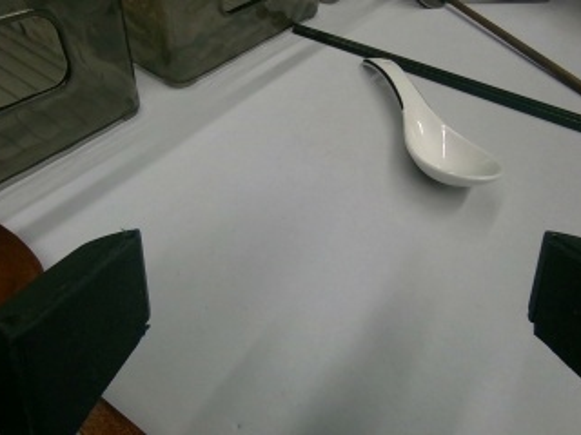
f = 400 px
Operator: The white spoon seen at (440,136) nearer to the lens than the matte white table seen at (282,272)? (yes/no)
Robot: no
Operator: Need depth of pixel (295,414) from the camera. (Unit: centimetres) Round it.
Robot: 13
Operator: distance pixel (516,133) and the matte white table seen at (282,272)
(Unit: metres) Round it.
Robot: 0.18
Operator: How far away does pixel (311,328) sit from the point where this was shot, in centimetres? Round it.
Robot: 15
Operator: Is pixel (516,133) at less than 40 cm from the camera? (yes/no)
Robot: yes
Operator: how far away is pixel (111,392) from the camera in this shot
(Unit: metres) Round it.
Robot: 0.13
